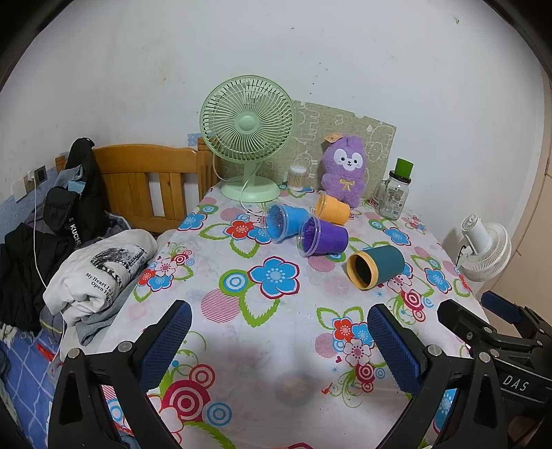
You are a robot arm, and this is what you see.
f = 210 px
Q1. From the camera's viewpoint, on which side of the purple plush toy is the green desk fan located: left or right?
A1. left

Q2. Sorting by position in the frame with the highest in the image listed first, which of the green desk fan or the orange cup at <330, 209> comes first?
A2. the green desk fan

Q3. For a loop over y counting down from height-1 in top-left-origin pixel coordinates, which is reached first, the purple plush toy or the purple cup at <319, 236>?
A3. the purple cup

